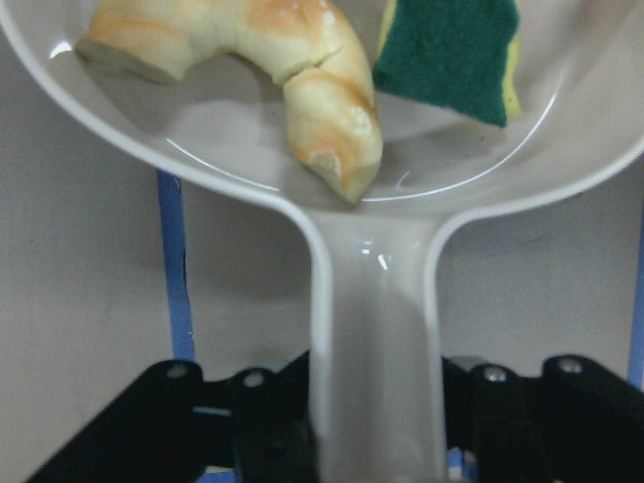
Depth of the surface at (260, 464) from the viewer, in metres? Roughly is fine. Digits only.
0.08
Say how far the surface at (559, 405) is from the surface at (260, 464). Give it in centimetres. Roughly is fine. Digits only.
7
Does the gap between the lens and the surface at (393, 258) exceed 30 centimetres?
no
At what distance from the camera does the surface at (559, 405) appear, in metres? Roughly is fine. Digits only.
0.10
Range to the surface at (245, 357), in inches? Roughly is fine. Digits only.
9
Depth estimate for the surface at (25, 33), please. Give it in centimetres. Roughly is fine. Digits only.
14
